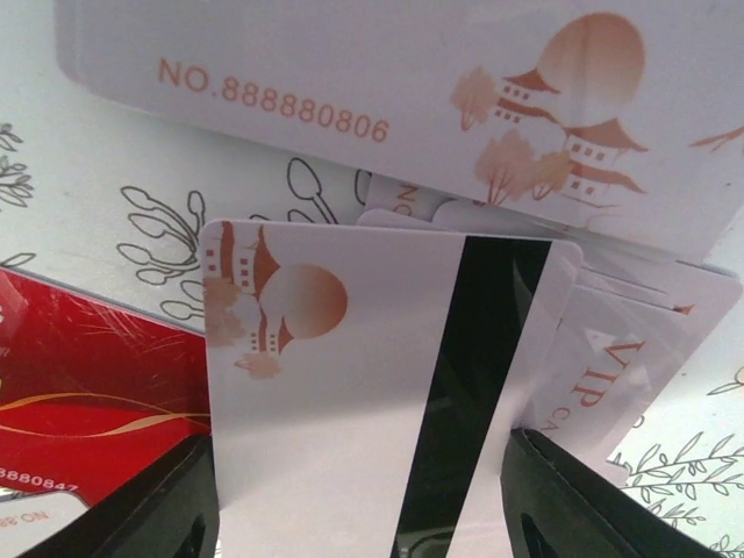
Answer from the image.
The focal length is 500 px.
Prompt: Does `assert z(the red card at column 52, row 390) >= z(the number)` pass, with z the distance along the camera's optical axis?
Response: yes

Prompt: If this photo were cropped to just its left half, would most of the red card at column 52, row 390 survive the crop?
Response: yes

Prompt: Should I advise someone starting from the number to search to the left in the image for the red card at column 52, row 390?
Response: yes

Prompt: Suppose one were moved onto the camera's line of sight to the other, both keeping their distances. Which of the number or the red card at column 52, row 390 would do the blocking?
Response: the number

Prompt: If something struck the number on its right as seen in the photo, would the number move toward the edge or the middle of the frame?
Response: the edge

